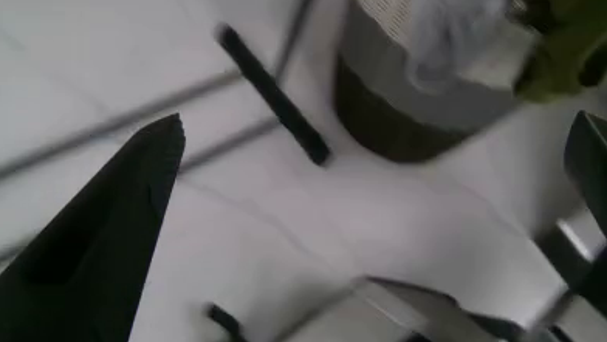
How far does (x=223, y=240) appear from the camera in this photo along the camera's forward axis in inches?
38.42

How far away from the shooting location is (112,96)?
3.445ft

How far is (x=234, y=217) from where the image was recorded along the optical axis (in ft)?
3.292

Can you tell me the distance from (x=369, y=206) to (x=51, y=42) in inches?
29.82

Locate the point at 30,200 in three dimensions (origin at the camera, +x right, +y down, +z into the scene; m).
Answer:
(-0.479, 0.050, 0.919)

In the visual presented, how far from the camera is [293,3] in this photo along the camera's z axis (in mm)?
1312

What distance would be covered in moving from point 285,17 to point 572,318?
1.009 meters

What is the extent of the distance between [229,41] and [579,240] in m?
0.895

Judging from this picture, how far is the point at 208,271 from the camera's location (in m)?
0.944

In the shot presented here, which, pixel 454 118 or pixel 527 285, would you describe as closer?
pixel 454 118

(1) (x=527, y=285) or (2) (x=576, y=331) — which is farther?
(1) (x=527, y=285)

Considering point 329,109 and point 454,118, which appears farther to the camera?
point 329,109

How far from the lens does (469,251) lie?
1.105m

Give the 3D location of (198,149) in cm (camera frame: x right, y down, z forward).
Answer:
(-21.0, -4.6, 104.6)

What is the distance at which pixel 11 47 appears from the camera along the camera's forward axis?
1.041 meters

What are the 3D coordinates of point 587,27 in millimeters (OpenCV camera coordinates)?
(390, -197, 647)

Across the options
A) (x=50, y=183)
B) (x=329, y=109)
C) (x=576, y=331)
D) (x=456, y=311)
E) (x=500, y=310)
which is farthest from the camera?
(x=329, y=109)

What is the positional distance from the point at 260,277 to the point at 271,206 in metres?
0.148

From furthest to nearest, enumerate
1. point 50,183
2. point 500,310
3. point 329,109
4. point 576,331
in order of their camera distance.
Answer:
point 329,109 → point 500,310 → point 50,183 → point 576,331

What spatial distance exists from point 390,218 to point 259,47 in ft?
1.700

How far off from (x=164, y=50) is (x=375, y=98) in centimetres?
49.1

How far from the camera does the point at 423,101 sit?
0.947 metres

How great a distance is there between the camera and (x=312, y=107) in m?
1.174
